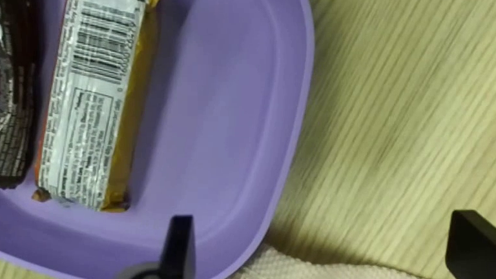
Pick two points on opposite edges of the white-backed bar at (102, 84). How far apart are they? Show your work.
Real size ~ 4.2 cm
Opposite edges: (53, 75), (144, 92)
Apparent size = sqrt((144 - 53)**2 + (92 - 75)**2) = 93 px
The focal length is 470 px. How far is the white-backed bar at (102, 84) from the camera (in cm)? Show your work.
Depth = focal length * real size / apparent size = 470 * 4.2 / 93 = 21.2 cm
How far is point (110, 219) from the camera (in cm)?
25.9
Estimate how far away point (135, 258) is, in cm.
25.5
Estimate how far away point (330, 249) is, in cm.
25.1
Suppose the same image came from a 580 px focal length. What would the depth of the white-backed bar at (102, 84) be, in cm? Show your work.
Depth = focal length * real size / apparent size = 580 * 4.2 / 93 = 26.2 cm
